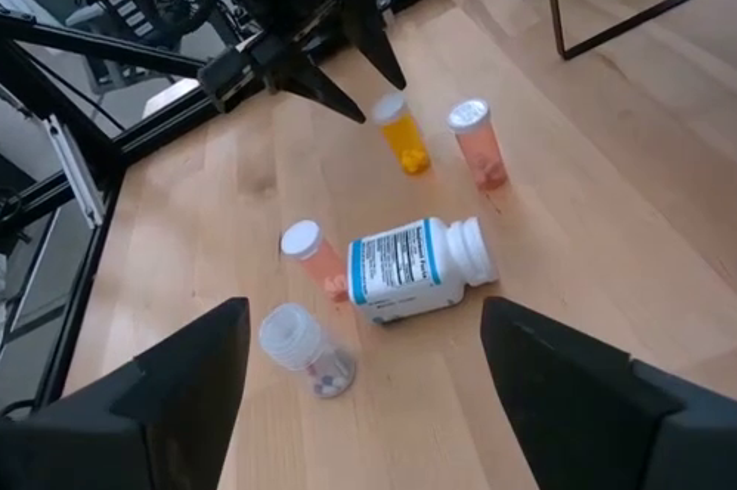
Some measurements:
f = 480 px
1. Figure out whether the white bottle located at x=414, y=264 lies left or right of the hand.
Right.
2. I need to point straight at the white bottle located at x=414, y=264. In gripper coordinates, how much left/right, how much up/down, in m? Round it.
0.04 m right and 0.06 m down.
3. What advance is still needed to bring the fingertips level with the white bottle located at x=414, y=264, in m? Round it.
0.16 m.
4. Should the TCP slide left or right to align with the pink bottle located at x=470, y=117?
Right.
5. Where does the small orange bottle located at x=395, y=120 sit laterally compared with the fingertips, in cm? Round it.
4 cm right.
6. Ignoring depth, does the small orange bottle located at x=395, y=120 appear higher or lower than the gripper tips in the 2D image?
Higher.
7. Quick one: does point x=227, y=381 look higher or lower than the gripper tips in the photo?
Lower.
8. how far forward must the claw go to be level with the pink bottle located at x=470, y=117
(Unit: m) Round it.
0.21 m.
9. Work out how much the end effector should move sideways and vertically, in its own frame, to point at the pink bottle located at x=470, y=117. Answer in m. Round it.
0.08 m right and 0.02 m up.
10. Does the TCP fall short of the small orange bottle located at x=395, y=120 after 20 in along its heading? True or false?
False.
